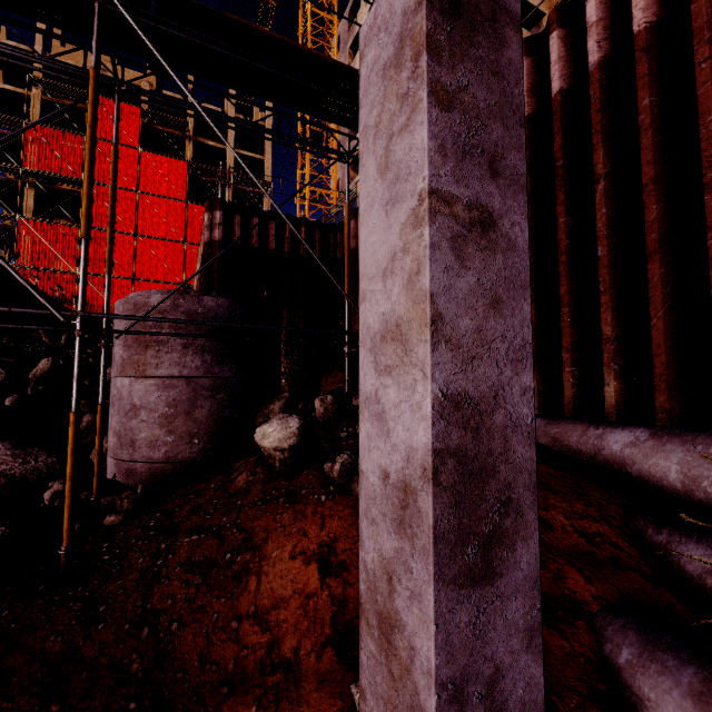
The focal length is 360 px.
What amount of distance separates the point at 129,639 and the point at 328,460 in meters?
2.45

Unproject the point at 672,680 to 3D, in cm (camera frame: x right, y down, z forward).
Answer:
(161, 165, 182)

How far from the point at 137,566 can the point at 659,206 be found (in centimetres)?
673

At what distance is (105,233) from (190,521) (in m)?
35.2

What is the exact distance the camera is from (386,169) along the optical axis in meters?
1.74

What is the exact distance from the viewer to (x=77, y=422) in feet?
12.8

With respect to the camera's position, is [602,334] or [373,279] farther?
[602,334]

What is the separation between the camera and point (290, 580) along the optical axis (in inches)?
126

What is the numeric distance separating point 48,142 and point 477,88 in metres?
41.4

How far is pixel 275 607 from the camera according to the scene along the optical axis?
306 centimetres

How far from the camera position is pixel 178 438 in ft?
20.6

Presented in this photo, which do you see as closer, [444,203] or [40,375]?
[444,203]

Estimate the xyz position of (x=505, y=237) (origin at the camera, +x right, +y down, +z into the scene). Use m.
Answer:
(0.68, -0.54, 1.63)

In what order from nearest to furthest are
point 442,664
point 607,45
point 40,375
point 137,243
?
1. point 442,664
2. point 607,45
3. point 40,375
4. point 137,243

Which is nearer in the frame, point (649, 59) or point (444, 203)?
point (444, 203)

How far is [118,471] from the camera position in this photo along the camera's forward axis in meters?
6.45

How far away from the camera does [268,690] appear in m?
2.55

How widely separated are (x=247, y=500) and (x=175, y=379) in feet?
9.71

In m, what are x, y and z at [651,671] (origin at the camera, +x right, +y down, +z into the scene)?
(1.57, 1.67, 1.89)

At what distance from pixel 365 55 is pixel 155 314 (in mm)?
5847

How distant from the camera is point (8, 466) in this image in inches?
237

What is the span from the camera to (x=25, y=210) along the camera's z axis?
2997 centimetres

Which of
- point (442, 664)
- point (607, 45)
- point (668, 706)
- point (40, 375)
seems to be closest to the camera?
point (442, 664)
